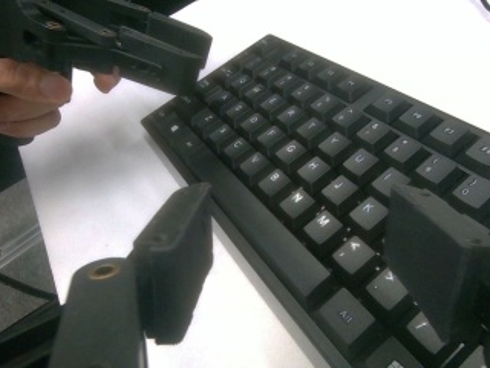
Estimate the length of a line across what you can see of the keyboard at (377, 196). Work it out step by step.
Physical span ≈ 12.3 cm
Opposite edges: (267, 283), (470, 125)
Apparent span = sqrt((470 - 267)^2 + (283 - 125)^2) = 257 px
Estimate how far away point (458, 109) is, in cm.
20.1
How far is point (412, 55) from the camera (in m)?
0.243
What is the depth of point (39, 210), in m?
0.239
